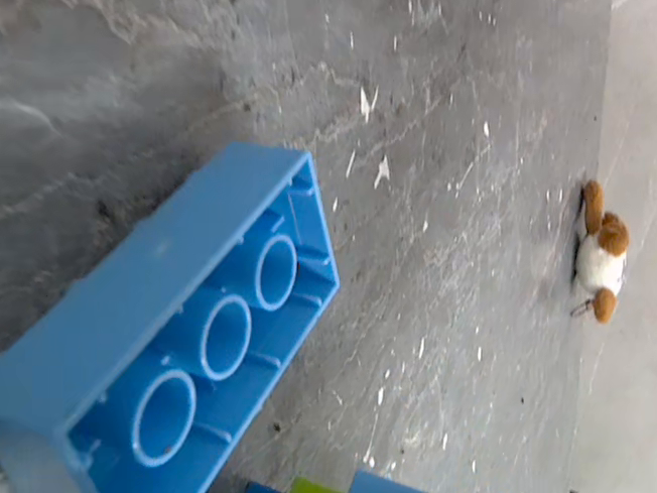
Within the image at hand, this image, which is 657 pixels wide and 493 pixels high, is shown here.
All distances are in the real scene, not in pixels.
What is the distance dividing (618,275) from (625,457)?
25.9 centimetres

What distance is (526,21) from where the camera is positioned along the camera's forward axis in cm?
34.5

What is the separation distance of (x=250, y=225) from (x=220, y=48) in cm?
4.3

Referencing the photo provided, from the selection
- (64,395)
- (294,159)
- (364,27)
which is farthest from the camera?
(364,27)

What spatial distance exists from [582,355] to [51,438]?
0.721 meters

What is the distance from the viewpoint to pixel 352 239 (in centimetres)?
20.0

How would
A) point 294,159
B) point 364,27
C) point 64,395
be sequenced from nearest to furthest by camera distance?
point 64,395
point 294,159
point 364,27

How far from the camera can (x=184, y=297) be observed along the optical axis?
101 millimetres

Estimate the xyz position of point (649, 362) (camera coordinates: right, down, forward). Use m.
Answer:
(0.332, 0.108, 0.703)

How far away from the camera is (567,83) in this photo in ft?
1.545

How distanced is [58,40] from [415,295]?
0.172 metres

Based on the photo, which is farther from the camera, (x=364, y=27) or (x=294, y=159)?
(x=364, y=27)

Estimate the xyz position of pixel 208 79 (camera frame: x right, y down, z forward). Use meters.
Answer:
(-0.024, -0.032, 0.134)

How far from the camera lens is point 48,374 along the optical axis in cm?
9.3

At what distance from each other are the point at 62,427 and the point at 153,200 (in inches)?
1.94

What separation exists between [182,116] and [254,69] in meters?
0.025

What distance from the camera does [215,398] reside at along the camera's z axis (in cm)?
12.0

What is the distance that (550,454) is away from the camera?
0.574 m

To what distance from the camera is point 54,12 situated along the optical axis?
0.333ft

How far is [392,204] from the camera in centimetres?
22.2

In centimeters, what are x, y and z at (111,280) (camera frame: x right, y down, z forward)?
(-3.3, 0.4, 10.6)
